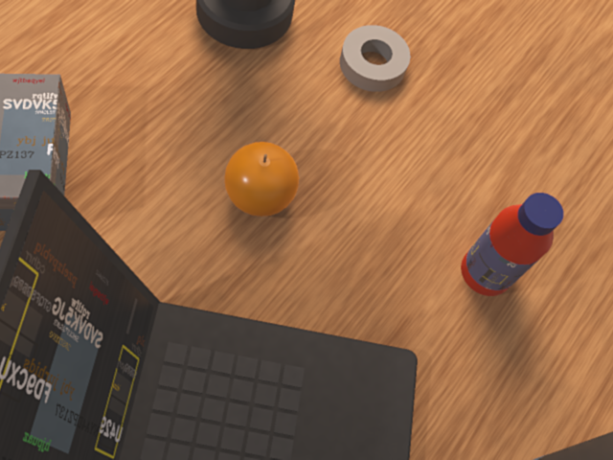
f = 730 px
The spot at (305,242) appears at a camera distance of 0.648 m.
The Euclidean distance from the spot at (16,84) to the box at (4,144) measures 0.059 m.
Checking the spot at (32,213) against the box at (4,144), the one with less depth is the spot at (32,213).
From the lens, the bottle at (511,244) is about 0.571 m away.
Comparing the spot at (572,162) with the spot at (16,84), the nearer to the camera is the spot at (16,84).
